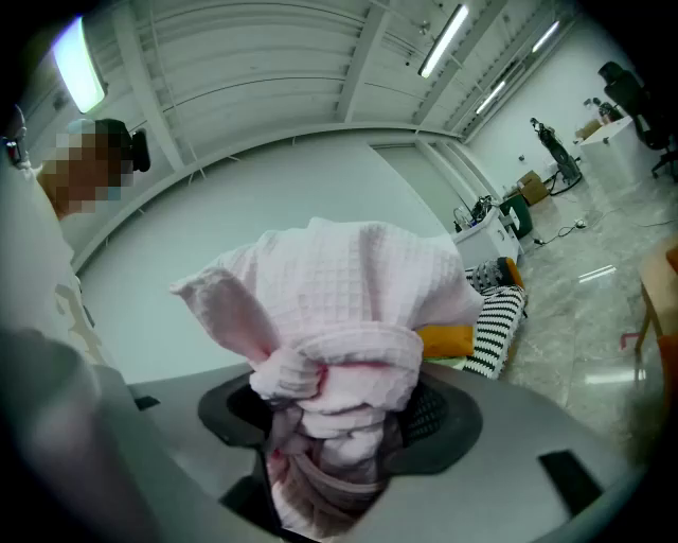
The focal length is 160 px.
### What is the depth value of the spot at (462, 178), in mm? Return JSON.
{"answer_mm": 2329}

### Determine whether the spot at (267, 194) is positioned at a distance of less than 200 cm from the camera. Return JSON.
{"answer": true}

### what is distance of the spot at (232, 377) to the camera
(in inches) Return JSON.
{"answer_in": 2.4}

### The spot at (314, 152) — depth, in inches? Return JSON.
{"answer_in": 58.2}

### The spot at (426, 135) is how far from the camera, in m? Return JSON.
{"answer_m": 2.463}

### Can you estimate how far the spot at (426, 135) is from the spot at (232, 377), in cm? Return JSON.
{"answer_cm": 422.9}

